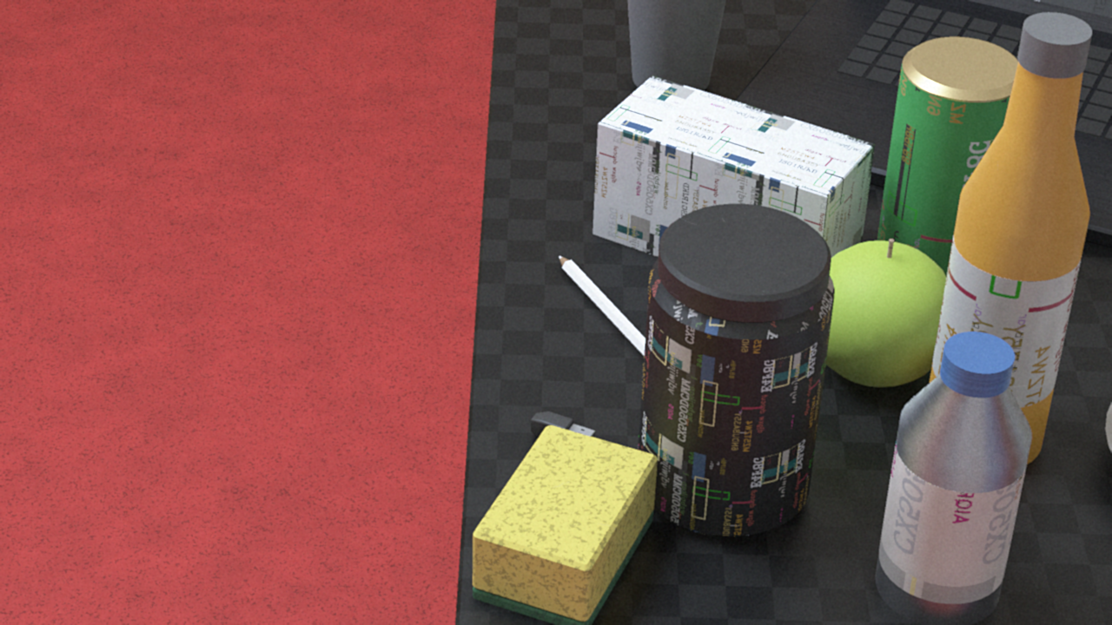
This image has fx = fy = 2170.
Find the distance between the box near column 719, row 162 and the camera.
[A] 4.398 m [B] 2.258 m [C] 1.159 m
[C]
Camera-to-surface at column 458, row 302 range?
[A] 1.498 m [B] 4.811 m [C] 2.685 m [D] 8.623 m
[C]
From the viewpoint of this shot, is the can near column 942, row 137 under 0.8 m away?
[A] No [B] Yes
[A]
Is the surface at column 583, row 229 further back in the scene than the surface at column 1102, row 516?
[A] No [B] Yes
[B]
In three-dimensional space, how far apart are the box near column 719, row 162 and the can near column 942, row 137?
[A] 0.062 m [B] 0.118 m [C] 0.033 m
[B]
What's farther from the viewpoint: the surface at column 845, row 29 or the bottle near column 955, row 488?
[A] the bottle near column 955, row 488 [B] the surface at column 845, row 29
[B]
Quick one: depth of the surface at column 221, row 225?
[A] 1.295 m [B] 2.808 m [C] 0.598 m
[B]
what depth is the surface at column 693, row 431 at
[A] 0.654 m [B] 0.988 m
[B]
